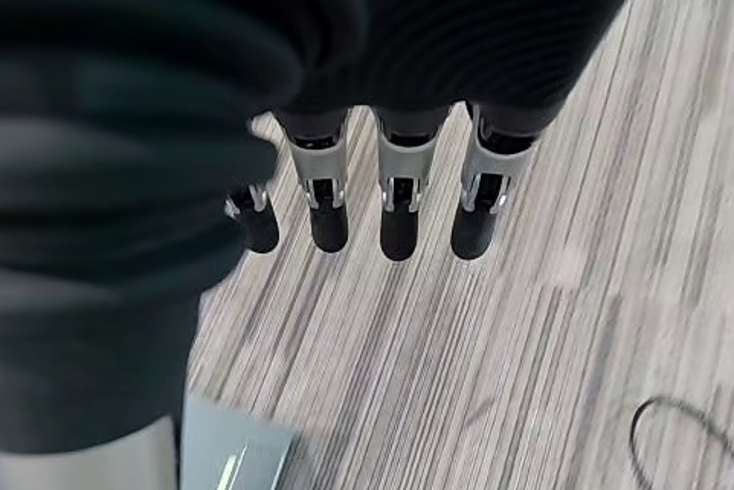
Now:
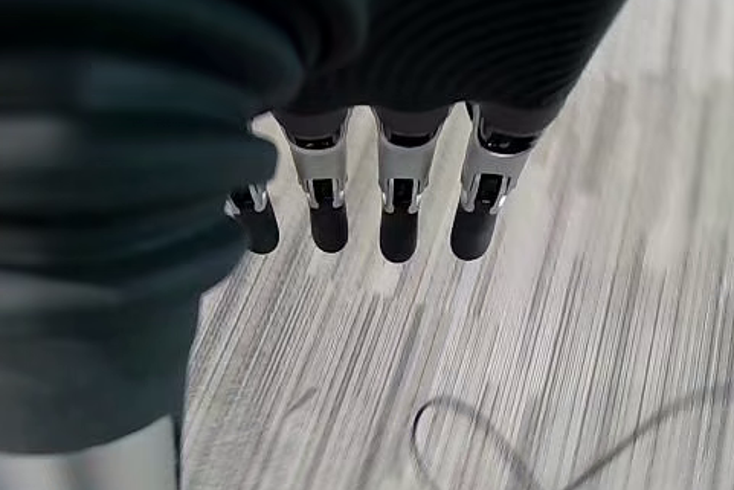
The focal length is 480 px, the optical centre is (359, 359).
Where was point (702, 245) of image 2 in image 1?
out of view
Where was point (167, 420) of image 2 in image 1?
on the gripper
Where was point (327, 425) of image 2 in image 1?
[514, 438]
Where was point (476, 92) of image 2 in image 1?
on the gripper
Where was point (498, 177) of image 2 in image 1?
on the gripper
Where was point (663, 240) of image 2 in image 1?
out of view
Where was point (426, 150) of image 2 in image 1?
on the gripper
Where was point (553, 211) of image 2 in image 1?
out of view
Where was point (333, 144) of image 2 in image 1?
on the gripper
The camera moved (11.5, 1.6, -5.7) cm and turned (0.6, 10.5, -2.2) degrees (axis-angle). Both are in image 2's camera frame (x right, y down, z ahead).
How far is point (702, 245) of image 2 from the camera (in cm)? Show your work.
Match in image 1: out of view, so can't triangulate
Depth by eye ≈ 67.6 cm
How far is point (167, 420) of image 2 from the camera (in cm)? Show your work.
Match in image 1: it moves with the camera, so can't triangulate
Depth by eye ≈ 6.5 cm
